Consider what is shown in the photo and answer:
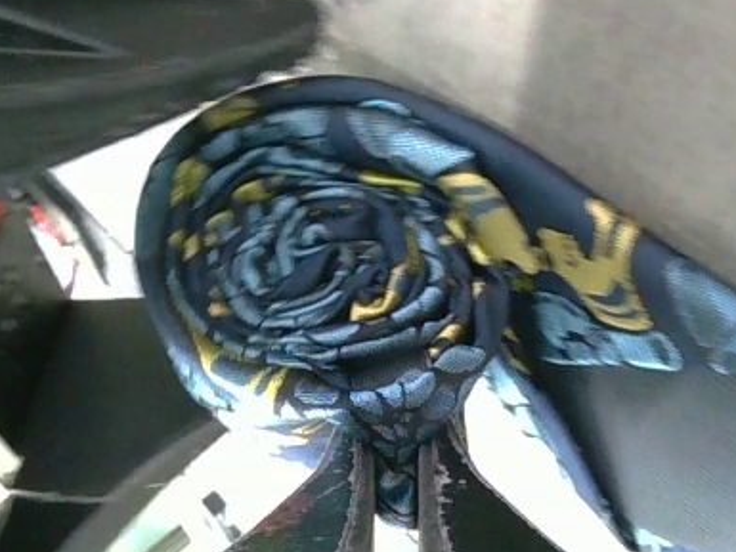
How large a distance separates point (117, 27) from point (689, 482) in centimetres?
13.1

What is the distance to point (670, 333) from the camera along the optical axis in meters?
0.117

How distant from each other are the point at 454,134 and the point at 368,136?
1.6 cm

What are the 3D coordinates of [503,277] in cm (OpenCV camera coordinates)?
(2.4, 0.0, 13.1)

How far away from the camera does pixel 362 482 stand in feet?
0.338

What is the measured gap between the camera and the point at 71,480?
176 mm

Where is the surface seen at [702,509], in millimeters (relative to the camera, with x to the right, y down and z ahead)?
(66, 46, 140)

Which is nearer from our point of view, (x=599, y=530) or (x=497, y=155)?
(x=497, y=155)

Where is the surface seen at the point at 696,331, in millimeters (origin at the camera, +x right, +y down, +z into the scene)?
(51, 9, 112)

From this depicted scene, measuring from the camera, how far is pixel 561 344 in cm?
14.0

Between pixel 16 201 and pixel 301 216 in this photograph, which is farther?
pixel 16 201

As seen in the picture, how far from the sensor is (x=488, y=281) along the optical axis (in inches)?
5.02

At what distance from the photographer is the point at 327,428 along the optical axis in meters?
0.123

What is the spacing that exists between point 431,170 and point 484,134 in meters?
0.012

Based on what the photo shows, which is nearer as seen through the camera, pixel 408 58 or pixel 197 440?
pixel 408 58

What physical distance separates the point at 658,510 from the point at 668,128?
0.090 metres

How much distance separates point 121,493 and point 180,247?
0.231 feet

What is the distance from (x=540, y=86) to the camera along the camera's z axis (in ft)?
0.375

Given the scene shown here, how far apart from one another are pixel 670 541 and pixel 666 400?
1.86 inches

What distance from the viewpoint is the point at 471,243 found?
129 mm

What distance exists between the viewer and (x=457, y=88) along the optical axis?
130 mm
